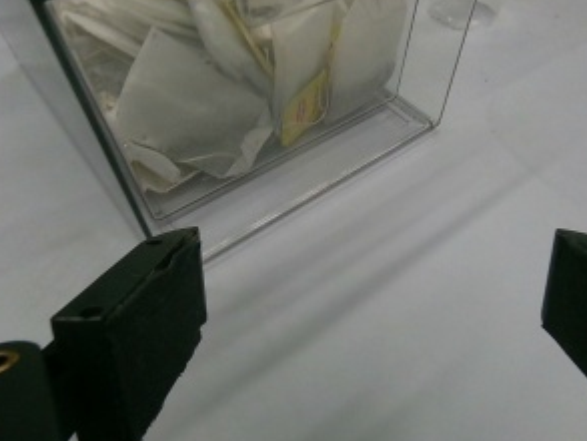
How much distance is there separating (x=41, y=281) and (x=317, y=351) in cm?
11.1

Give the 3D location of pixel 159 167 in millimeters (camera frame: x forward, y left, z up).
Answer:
(171, 51, 20)

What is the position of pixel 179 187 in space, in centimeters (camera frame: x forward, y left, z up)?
(20.5, 5.2, 1.5)

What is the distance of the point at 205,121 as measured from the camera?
0.578ft

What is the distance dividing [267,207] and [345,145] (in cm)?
5.6

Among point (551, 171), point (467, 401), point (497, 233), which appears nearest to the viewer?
point (467, 401)

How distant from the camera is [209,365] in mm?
155

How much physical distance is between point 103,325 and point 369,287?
12.2cm

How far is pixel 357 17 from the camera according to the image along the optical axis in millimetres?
185

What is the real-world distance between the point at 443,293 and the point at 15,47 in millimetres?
250

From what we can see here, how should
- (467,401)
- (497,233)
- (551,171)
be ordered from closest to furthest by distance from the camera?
(467,401)
(497,233)
(551,171)

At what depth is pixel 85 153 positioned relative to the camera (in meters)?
0.218

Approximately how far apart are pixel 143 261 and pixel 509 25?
31.5cm

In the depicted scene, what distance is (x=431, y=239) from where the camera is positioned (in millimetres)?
185

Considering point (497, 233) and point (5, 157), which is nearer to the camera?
point (497, 233)

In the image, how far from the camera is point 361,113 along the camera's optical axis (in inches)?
9.10

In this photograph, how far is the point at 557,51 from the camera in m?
0.275

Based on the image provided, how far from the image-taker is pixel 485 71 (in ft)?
0.856

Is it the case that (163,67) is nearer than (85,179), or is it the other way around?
(163,67)

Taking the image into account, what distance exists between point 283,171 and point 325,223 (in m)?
0.037

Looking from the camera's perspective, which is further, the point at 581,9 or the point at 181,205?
the point at 581,9

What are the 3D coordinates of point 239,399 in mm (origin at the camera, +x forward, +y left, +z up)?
(147, 18, -60)

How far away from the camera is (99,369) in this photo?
0.067 meters
